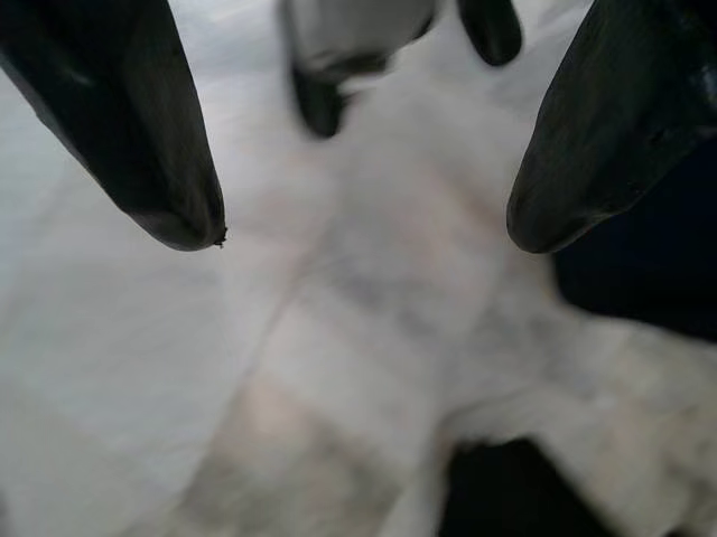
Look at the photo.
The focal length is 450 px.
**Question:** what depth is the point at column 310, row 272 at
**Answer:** Approximately 22.9 inches.

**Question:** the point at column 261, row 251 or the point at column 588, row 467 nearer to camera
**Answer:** Going with the point at column 261, row 251.

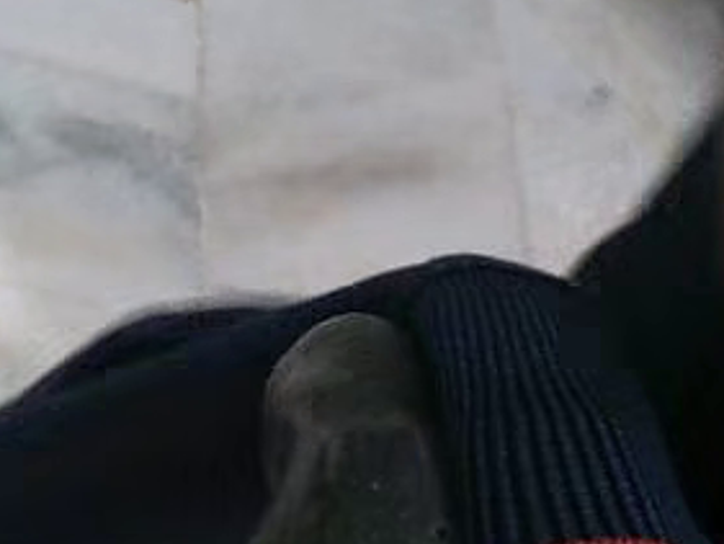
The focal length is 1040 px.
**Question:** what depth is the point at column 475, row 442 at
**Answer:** Approximately 2.7 inches.

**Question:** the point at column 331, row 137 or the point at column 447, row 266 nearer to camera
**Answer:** Going with the point at column 447, row 266.

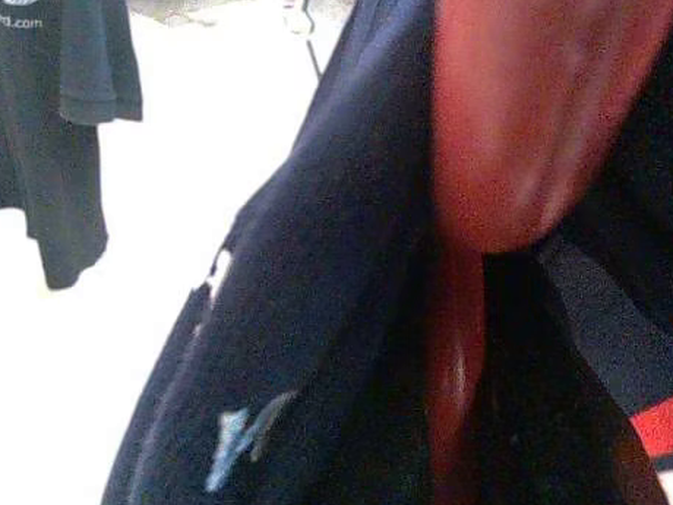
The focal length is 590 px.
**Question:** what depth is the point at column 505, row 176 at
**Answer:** Approximately 2.3 inches.

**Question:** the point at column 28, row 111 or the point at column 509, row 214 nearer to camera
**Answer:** Going with the point at column 509, row 214.

